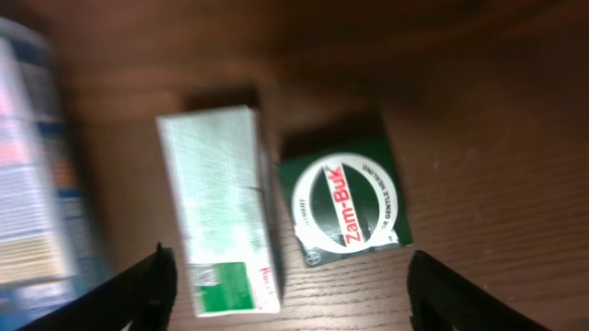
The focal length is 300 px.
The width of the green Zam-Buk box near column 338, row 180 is 6cm.
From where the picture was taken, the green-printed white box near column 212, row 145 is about 16cm away.
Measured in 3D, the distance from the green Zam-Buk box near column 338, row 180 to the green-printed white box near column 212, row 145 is 7cm.
